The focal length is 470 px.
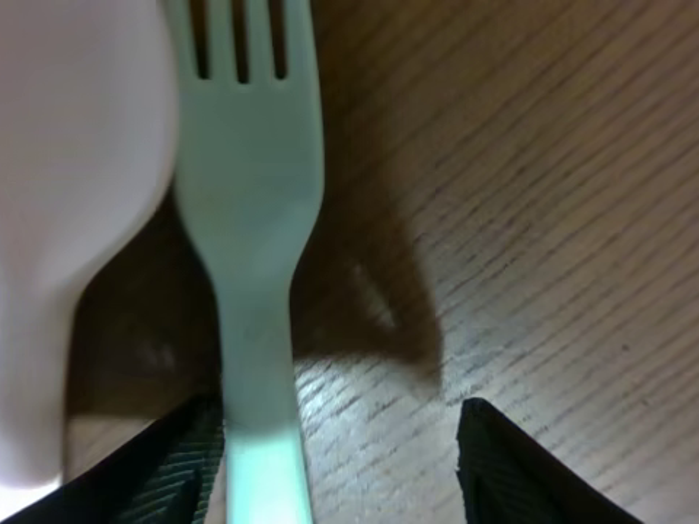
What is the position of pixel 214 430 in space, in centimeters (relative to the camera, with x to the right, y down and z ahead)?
(-2.7, 3.4, 9.3)

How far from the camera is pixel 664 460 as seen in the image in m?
0.12

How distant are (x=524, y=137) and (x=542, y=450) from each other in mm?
56

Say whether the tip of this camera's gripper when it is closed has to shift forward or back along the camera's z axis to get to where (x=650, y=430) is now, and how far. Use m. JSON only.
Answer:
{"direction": "forward", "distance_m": 0.024}

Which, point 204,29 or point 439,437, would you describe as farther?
point 439,437

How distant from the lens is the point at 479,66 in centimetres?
8.5

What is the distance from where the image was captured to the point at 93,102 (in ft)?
0.23

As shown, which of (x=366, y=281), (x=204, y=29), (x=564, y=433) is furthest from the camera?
(x=564, y=433)

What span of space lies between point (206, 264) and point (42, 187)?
0.090 feet

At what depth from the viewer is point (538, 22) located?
8.5 centimetres

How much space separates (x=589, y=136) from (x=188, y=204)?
0.08 meters

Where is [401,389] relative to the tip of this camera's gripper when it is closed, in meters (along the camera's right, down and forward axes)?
(0.014, -0.006, 0.009)

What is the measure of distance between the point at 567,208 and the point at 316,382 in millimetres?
63

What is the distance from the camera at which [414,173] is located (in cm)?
9.0

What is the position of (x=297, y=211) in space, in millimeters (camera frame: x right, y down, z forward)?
(-9, -9, 82)

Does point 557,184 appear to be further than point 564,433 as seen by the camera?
No

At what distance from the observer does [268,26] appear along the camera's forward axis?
0.08 m

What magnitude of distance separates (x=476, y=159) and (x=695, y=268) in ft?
0.19

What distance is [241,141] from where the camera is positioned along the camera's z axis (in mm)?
78

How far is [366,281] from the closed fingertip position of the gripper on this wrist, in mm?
31

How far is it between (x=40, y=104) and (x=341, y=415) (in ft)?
0.27

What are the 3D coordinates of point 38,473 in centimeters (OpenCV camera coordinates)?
(-6.3, 4.3, 9.3)

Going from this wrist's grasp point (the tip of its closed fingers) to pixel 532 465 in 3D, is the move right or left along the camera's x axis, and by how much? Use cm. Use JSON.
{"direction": "right", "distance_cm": 2.9}

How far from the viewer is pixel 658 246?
103mm

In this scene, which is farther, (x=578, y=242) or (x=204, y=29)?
(x=578, y=242)

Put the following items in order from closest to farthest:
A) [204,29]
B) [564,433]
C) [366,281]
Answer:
[204,29] < [366,281] < [564,433]

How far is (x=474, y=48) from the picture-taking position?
8.4 centimetres
